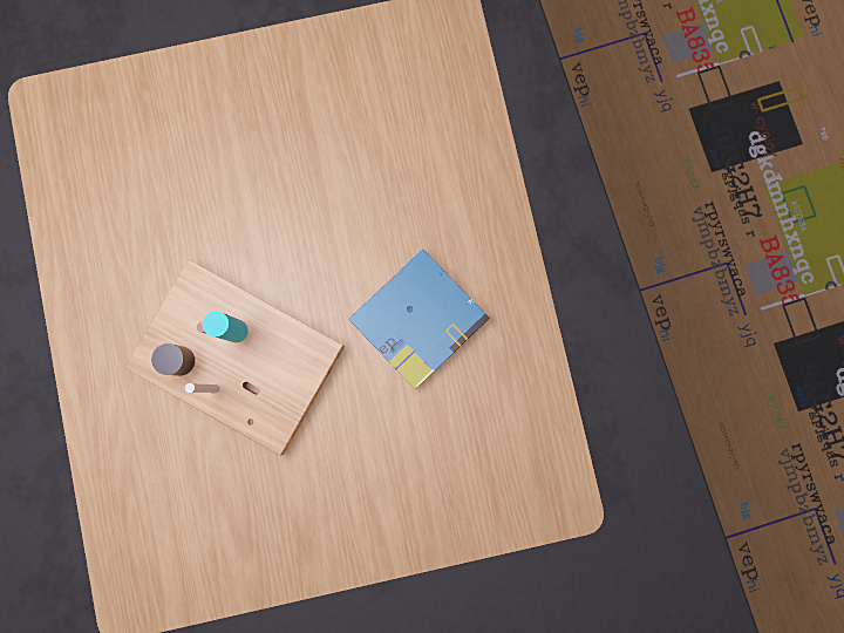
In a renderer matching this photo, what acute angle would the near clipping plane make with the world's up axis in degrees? 84
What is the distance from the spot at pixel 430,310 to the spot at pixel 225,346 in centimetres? 15
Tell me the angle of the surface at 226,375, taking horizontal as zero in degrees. 0
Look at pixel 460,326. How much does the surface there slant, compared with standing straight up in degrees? 90
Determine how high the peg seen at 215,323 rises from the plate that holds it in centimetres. 6
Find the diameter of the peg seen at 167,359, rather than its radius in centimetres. 2
